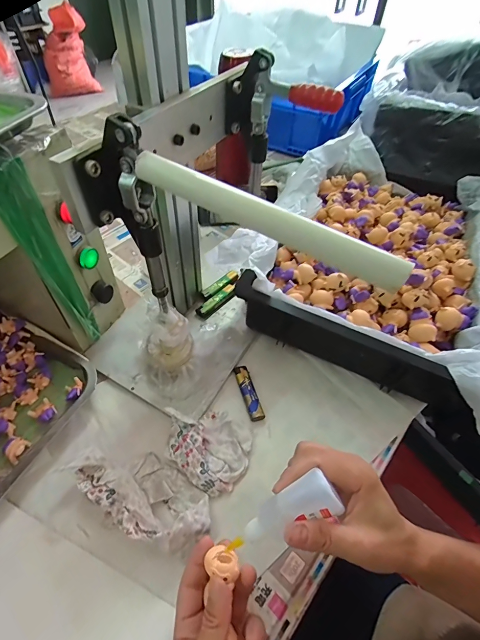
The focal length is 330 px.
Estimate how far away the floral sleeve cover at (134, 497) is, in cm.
35.6
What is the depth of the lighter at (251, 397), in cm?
44.4
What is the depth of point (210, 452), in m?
0.386
